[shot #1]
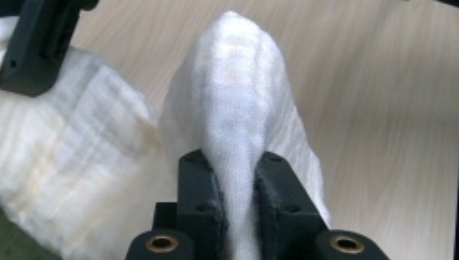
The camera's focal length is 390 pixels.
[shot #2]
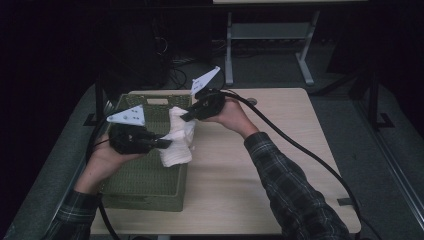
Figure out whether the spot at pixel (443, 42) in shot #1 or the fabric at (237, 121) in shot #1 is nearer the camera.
The fabric at (237, 121) in shot #1.
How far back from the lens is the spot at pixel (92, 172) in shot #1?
6.3 inches.
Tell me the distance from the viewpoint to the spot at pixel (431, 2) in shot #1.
21.5 inches.
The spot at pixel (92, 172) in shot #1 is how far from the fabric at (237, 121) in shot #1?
3.3 inches.
